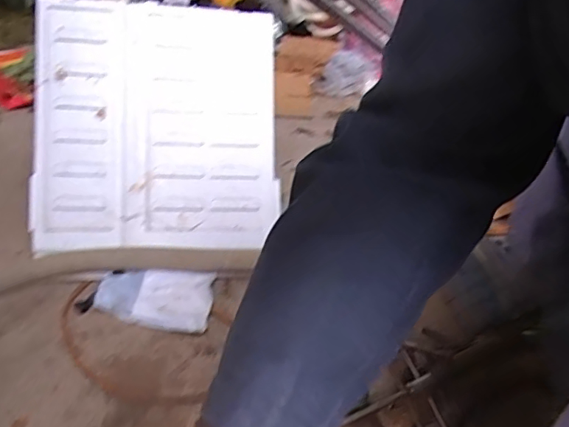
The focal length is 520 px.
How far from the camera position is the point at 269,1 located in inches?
65.74

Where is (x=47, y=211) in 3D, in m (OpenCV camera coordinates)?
(-0.338, -0.003, 0.719)

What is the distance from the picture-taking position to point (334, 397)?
0.907ft

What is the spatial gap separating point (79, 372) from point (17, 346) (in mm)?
96

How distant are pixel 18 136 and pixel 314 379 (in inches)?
42.21

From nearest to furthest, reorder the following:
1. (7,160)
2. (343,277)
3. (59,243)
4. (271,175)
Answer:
(343,277) < (59,243) < (271,175) < (7,160)

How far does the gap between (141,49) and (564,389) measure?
2.317ft

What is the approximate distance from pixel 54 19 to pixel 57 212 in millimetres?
279

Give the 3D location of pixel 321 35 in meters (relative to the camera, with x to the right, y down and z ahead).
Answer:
(0.112, -0.542, 1.609)

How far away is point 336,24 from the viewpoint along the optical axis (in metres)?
1.689

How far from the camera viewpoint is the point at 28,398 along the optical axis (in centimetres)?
56.4

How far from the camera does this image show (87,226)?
737mm

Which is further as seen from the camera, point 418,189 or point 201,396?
point 201,396

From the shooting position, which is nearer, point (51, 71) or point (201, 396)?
point (201, 396)

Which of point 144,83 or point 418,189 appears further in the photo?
point 144,83

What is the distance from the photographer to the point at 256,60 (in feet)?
2.626

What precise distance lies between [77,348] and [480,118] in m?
0.554

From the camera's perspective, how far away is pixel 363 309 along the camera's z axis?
0.285m

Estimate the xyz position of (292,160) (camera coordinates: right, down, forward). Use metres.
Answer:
(0.017, -0.114, 1.124)

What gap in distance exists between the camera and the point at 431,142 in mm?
296

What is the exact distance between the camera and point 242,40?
799mm

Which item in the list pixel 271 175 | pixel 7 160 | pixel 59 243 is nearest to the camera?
pixel 59 243

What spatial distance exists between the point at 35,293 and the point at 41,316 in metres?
0.038
